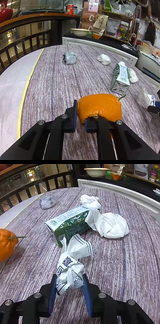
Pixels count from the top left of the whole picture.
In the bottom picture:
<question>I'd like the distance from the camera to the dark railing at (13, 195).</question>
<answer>95.3 cm or so.</answer>
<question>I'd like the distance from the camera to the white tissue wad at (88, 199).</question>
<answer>28.3 cm or so.</answer>
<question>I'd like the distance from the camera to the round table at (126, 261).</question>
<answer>16.1 cm or so.</answer>
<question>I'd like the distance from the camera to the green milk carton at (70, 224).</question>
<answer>17.9 cm or so.</answer>
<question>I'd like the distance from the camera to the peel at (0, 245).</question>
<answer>13.7 cm or so.</answer>
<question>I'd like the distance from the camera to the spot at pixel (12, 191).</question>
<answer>90.6 cm or so.</answer>
